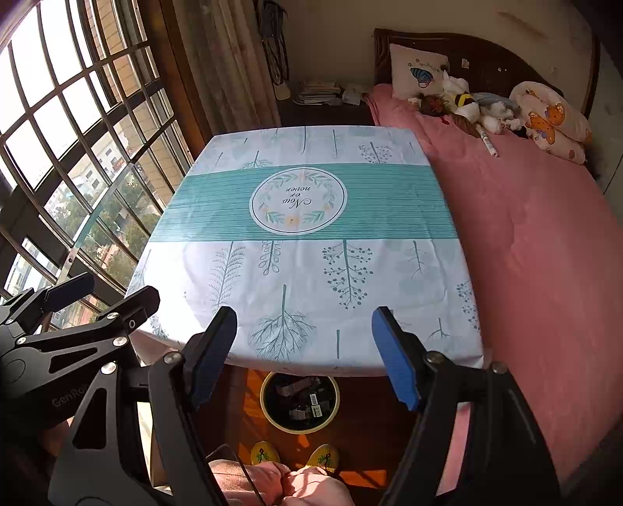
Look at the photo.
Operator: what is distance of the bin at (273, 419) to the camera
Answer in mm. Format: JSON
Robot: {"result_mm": 579}
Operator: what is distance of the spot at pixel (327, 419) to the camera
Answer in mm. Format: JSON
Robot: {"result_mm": 573}
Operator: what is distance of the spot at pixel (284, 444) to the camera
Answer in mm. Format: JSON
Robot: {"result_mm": 695}
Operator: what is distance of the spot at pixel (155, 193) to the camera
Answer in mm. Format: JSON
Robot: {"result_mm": 813}
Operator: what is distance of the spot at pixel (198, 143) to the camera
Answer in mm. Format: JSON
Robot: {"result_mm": 987}
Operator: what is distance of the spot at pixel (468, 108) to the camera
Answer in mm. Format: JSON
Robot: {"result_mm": 871}
